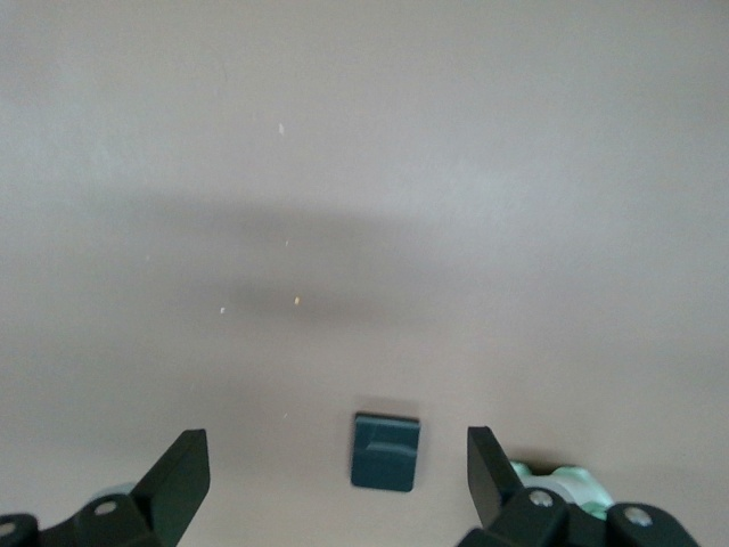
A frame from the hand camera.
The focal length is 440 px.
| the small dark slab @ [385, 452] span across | 0.07 metres |
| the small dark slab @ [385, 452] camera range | 0.49 metres |
